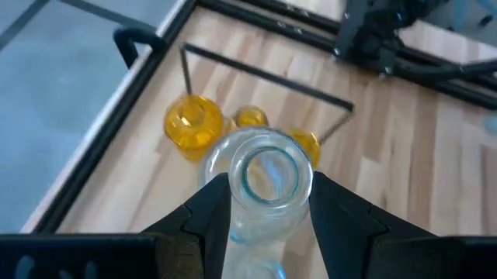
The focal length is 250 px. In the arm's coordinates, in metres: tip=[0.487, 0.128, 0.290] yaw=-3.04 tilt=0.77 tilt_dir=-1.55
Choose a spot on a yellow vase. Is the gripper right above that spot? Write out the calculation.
Yellow vase: at (194, 120)
Where the gripper would land: (273, 185)
Offset right in the picture ~ -0.063 m
Offset up in the picture ~ 0.113 m
Picture right, in the arm's axes = (cos(yaw), sin(yaw)) = (cos(-3.04), sin(-3.04)) = (-0.995, -0.101)
Picture up, in the arm's axes = (-sin(yaw), cos(yaw)) = (0.101, -0.995)
Move = offset right * picture right + offset up * picture up = -0.063 * (-0.995, -0.101) + 0.113 * (0.101, -0.995) = (0.074, -0.106) m
New position = tip + move = (0.487, 0.128) + (0.074, -0.106) = (0.561, 0.022) m
Length of the move = sqrt(0.074**2 + (-0.106)**2) = 0.129 m
Lined up (within 0.02 m)? 0.129 >= 0.02, so no
